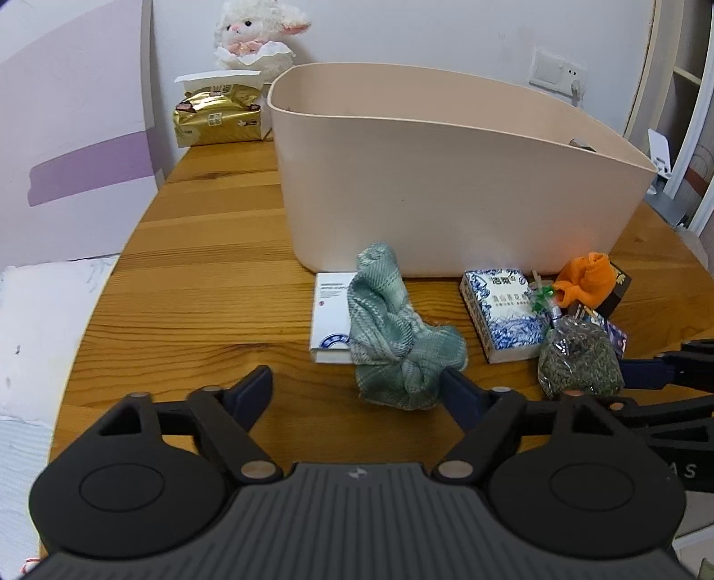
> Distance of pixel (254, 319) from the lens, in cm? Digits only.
20.9
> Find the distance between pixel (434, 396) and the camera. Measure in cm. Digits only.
14.8
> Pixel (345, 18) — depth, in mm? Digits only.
472
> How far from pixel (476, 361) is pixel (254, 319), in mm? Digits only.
141
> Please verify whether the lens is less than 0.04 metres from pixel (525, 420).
No
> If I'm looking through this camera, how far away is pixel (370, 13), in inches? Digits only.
18.4
